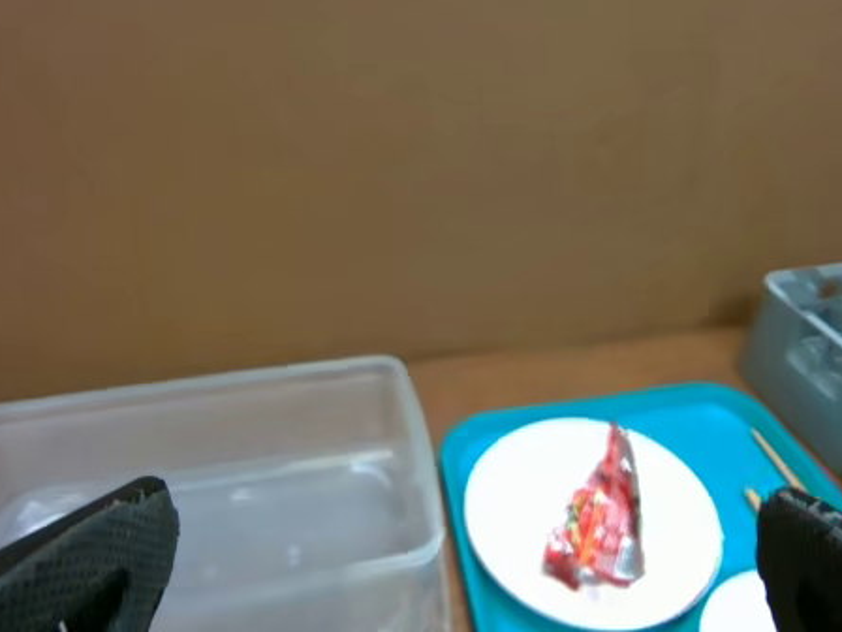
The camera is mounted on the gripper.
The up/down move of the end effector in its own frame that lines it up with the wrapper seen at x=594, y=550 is 0.258 metres down.
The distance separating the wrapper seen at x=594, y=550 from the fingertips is 0.348 metres.
